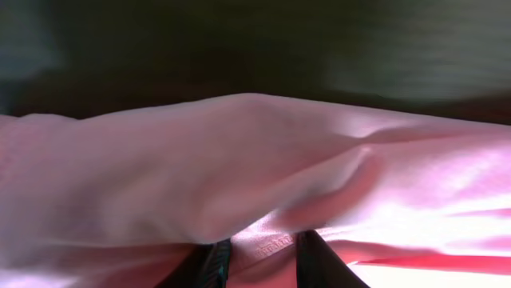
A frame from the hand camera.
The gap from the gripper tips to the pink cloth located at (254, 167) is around 3.4cm.
